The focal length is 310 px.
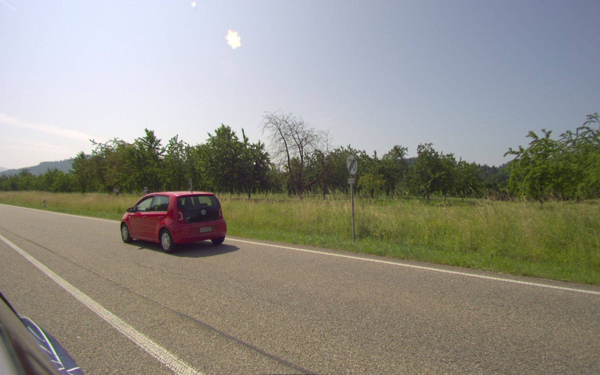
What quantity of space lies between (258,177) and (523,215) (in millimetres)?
32653

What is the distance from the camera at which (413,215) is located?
1025 cm

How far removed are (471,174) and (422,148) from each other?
18186 mm

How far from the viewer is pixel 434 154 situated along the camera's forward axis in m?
37.2

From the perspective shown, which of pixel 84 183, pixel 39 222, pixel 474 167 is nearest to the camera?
pixel 39 222

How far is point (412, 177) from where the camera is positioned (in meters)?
39.9

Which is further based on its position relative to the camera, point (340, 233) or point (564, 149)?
point (564, 149)

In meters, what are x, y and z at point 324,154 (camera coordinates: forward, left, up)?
(37.09, -3.46, 3.65)

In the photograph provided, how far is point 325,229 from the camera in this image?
10.7 meters

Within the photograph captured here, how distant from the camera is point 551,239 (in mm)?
7366

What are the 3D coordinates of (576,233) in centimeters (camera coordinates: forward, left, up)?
(734, -663, -109)

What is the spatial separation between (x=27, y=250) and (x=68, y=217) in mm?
13399

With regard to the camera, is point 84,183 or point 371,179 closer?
point 371,179

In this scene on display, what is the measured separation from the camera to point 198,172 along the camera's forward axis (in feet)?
125

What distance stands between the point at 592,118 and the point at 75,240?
3827cm

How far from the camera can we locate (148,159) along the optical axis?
3994 cm

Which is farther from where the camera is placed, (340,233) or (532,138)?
(532,138)

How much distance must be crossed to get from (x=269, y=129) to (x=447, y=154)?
2664 cm

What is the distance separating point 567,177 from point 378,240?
48.3 ft

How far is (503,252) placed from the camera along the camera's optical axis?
7152 millimetres

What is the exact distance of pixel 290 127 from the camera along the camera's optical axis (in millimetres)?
32986

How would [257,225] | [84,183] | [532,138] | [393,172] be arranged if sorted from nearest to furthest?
[257,225], [532,138], [393,172], [84,183]

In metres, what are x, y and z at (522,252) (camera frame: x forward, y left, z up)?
(6.97, -5.07, -1.44)
